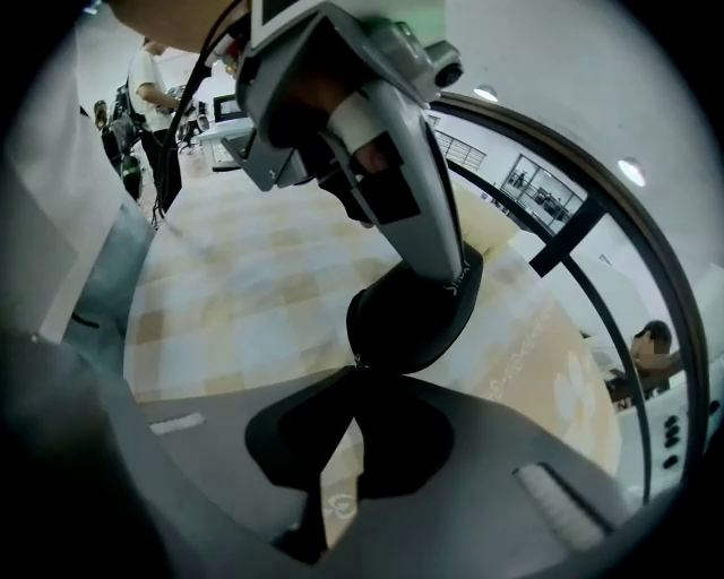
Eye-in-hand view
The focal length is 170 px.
Input: Would you say pixel column 289, row 283 or pixel column 272, row 181 is farther from the camera?
Output: pixel column 289, row 283
Input: Depth reading at pixel column 502, row 380? Roughly is fine. Say it as you would aloud.
Output: one hundred twenty-one millimetres
Input: Which of pixel column 307, row 216 and pixel column 507, row 362 is at the front, depth-wise?
Output: pixel column 507, row 362
Input: I'd like the distance from the camera to pixel column 282, row 302. Roughly is fine. Say it as you would aloud.
Output: one hundred thirty-three millimetres
Input: So how far away from us is pixel column 487, row 368 in this picture? Roughly is fine. Say it as you would aloud.
Output: one hundred twenty-seven millimetres
Input: what's the real distance pixel column 507, row 362 to pixel column 282, row 302
Roughly is fine. Say it as you would aloud.
Output: two hundred twenty-two millimetres
Input: What's the as-the-crow-flies distance from pixel column 502, row 380 to pixel column 289, row 283? Roughly is fine. Say it as you would aloud.
Output: two hundred nineteen millimetres
